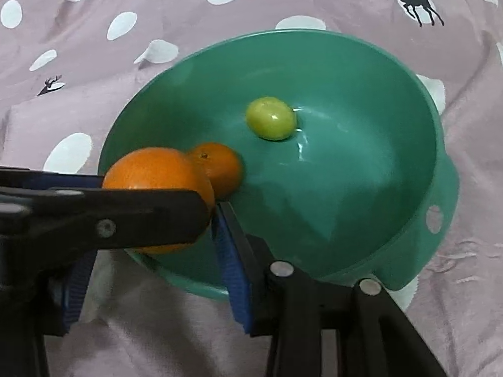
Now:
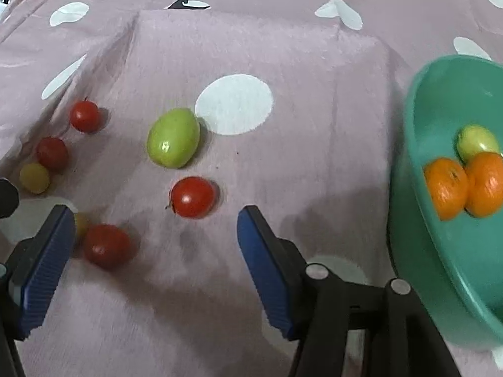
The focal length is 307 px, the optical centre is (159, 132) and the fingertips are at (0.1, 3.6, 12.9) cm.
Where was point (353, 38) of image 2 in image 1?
[150, 73]
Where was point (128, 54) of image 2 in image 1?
[5, 143]
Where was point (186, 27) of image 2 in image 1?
[41, 110]
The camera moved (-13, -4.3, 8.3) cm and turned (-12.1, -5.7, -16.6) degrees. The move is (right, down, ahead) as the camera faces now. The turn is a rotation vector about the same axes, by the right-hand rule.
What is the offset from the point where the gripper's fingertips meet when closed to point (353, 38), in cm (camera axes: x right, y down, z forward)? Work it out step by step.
Match in image 1: (150, 73)
Lens distortion: too large to triangulate
Depth by eye ≈ 23.7 cm
Right of the camera ≈ 18.3 cm
Down from the camera ≈ -8.9 cm
Offset = (right, down, depth) - fingertips = (18.3, -8.9, 23.7) - (0.1, 3.6, 12.9) = (18.2, -12.5, 10.8) cm
Between the fingers? no
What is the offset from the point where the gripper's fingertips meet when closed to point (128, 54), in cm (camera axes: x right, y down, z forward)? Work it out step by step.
Match in image 1: (5, 143)
Lens distortion: too large to triangulate
Depth by eye ≈ 32.7 cm
Right of the camera ≈ -3.4 cm
Down from the camera ≈ -8.5 cm
Offset = (right, down, depth) - fingertips = (-3.4, -8.5, 32.7) - (0.1, 3.6, 12.9) = (-3.5, -12.1, 19.8) cm
Between the fingers? no
